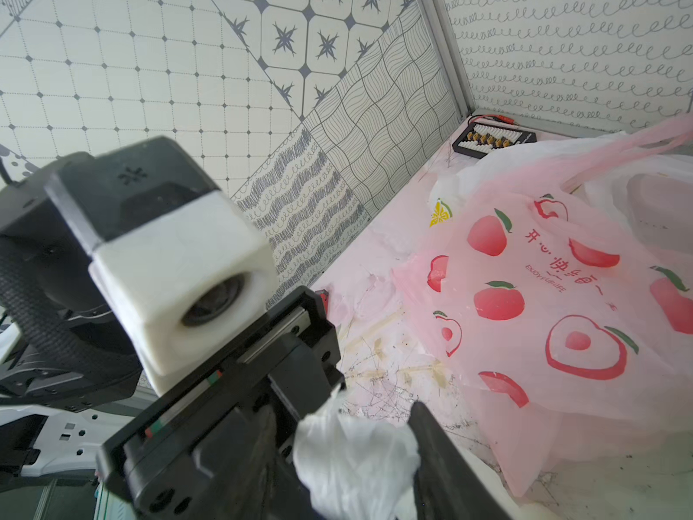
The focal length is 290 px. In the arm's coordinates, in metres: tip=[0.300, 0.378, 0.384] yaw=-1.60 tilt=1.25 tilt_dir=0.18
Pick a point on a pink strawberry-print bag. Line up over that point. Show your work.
Pink strawberry-print bag: pixel (578, 315)
Spot straight below the gripper: (339, 420)
Gap right in the image ≈ 0.127 m
Gap up in the image ≈ 0.134 m
Image right, in the arm's axes = (cos(yaw), sin(yaw)) = (cos(-1.60), sin(-1.60)) = (-0.029, -1.000)
Image up, in the arm's axes = (-sin(yaw), cos(yaw)) = (1.000, -0.029)
Move = gap right · image right + gap up · image up = 0.127 · (-0.029, -1.000) + 0.134 · (1.000, -0.029) = (0.130, -0.131) m
Target = tip + move = (0.300, 0.378) + (0.130, -0.131) = (0.430, 0.247) m
Distance to move = √(0.130² + (-0.131)²) = 0.185 m
Lined up before the move (within 0.02 m)? 0.185 ≥ 0.02, so no
